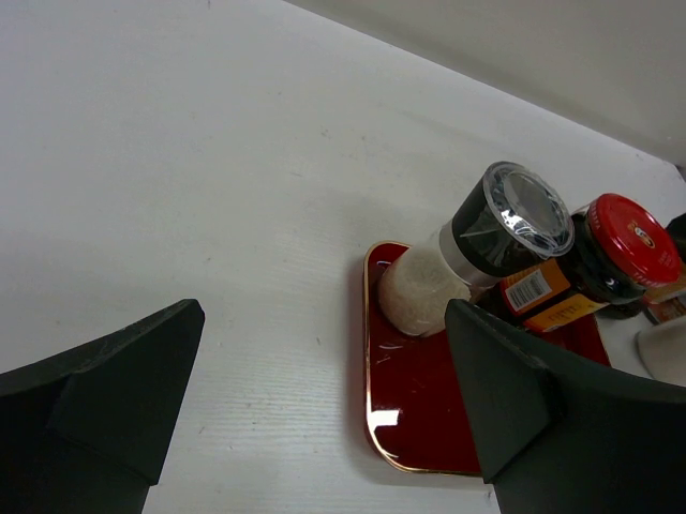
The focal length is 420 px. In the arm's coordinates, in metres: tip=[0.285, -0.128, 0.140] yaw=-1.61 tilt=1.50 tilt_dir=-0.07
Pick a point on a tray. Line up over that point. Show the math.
Tray: pixel (418, 425)
Spot straight below the gripper: (239, 404)
Gap right in the image ≈ 0.122 m
Gap up in the image ≈ -0.001 m
Image right, in the arm's axes = (cos(yaw), sin(yaw)) = (cos(-1.61), sin(-1.61)) = (-0.039, -0.999)
Image up, in the arm's axes = (-sin(yaw), cos(yaw)) = (0.999, -0.039)
Move = gap right × image right + gap up × image up = 0.122 × (-0.039, -0.999) + (-0.001) × (0.999, -0.039) = (-0.006, -0.122) m
Target = tip + move = (0.285, -0.128) + (-0.006, -0.122) = (0.279, -0.250) m
Length of the move = √((-0.006)² + (-0.122)²) = 0.122 m
Already lined up (within 0.02 m)? 0.122 ≥ 0.02, so no
